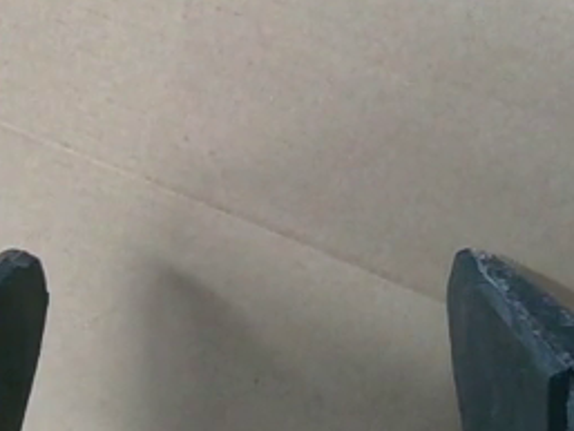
**Question:** If I'm looking through this camera, how far away is pixel column 287, row 336 (m)? Number only.
**Answer:** 0.170

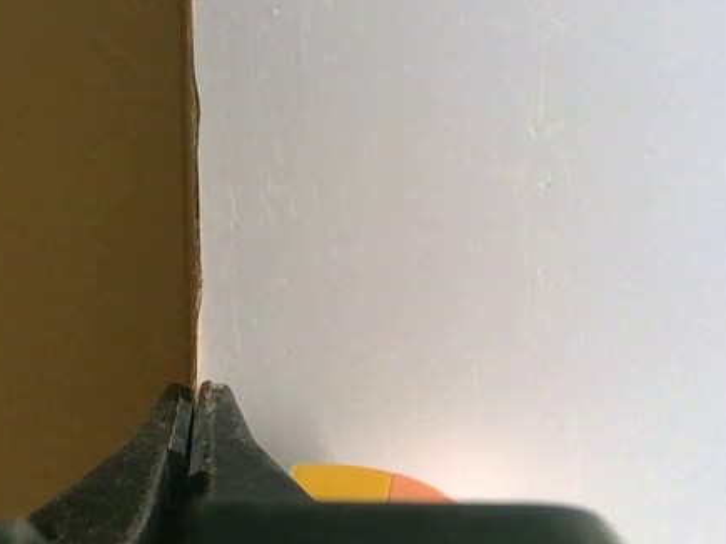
**Question:** If I'm looking through this camera, how far away is pixel column 57, row 306 (m)? Number only.
**Answer:** 0.189

